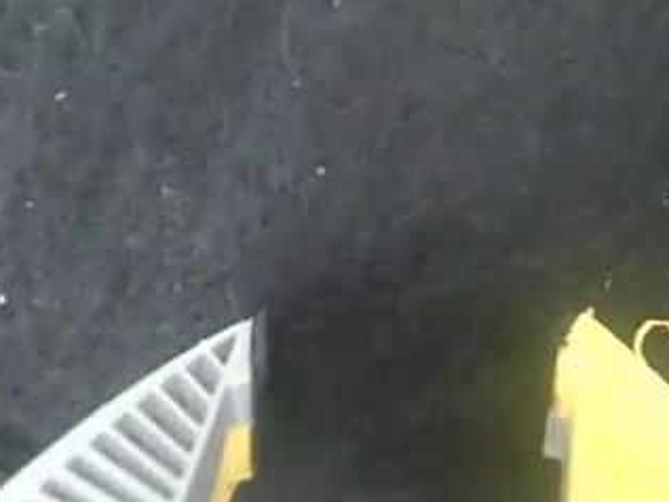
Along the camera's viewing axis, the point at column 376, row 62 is 11.9 cm out.
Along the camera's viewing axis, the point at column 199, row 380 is 11.5 cm out.
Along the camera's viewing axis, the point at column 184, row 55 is 11.8 cm out.
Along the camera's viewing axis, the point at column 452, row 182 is 12.3 cm out.
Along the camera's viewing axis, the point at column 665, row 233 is 12.5 cm out.
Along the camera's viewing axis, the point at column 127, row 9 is 11.7 cm out.
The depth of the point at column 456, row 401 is 13.2 cm.
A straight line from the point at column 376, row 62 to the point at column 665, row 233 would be 4.4 cm long.
